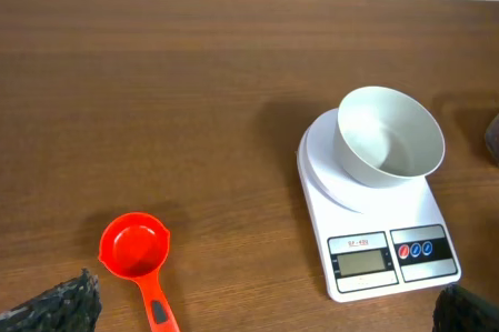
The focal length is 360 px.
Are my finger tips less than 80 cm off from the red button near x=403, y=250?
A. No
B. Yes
B.
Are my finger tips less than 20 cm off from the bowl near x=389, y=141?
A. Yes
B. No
B.
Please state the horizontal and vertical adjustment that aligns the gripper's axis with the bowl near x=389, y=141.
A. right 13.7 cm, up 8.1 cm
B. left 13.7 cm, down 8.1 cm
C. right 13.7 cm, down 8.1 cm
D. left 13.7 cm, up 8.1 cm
C.
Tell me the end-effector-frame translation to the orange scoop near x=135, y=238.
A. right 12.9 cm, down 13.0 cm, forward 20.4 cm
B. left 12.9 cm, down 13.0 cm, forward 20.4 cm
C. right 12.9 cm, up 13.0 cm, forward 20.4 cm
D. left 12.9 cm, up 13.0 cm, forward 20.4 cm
B.
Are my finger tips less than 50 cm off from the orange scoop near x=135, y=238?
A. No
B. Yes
B.
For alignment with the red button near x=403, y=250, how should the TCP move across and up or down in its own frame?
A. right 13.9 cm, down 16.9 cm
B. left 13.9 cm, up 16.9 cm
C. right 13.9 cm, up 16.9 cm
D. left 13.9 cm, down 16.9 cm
A.
